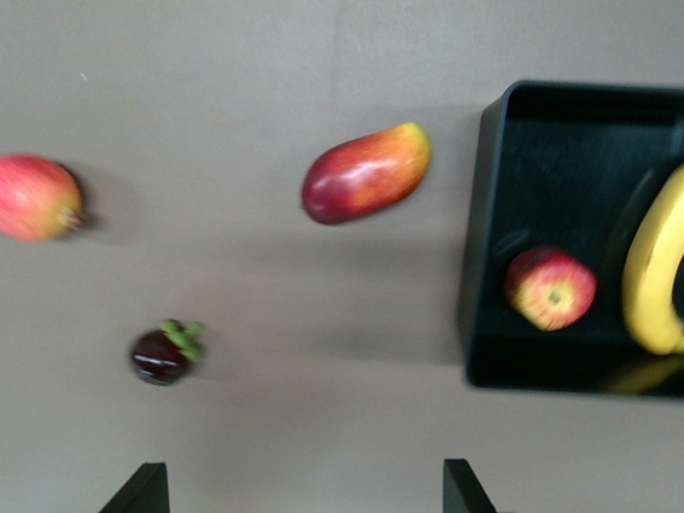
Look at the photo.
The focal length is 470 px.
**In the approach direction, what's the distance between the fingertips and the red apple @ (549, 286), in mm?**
239 millimetres

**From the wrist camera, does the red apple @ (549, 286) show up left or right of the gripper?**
Right

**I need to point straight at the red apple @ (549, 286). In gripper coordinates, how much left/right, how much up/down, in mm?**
Right 190 millimetres; up 49 millimetres

